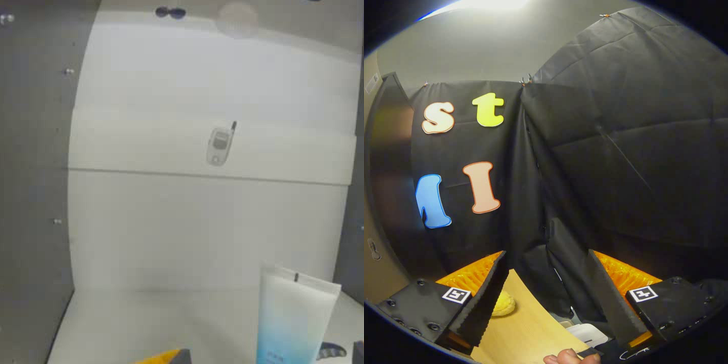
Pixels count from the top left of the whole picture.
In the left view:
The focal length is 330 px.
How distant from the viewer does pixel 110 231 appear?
1.204ft

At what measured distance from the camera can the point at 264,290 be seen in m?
0.17

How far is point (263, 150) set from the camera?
0.37 m

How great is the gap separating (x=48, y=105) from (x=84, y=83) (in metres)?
0.10

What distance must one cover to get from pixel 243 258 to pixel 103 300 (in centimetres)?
18.1

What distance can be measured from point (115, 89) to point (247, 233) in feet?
0.81

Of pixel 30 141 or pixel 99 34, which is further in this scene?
pixel 99 34

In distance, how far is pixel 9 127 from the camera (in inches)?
7.64

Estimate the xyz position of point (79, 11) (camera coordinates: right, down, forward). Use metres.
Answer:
(-0.116, -0.190, 0.278)

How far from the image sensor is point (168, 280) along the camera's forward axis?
0.38 meters

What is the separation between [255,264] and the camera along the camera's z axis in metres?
0.39

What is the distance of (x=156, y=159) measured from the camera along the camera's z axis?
0.36m

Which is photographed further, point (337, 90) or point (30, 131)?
point (337, 90)

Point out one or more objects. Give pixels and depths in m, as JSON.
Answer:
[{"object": "upright tube", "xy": [290, 342], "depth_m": 0.154}]

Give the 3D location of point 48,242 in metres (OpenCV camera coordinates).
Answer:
(-0.130, 0.061, 0.289)

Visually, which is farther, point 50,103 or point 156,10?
point 156,10

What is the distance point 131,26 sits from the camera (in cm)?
34.8

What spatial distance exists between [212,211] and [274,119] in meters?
0.14
